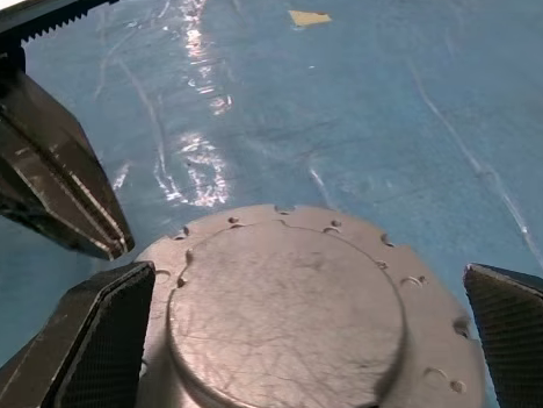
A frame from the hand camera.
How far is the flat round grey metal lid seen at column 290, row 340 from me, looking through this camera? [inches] 3.7 inches.
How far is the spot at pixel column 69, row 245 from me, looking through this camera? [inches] 4.5 inches.
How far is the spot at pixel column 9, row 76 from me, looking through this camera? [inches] 5.2 inches.
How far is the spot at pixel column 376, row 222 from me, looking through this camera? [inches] 7.6 inches.
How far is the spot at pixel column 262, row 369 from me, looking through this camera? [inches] 3.5 inches.
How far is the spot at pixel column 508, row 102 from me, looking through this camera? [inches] 9.7 inches.
